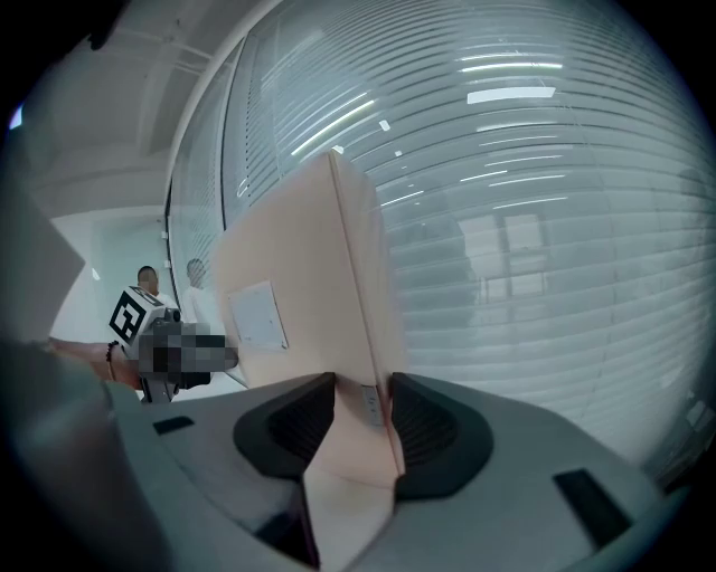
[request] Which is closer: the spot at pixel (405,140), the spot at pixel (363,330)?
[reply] spot at pixel (363,330)
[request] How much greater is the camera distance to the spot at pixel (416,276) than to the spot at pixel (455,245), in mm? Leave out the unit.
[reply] 22
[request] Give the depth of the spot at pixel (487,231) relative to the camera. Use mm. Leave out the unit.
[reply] 123
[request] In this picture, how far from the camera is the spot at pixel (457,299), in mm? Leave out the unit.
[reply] 146
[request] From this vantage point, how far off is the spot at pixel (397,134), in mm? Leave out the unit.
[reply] 133
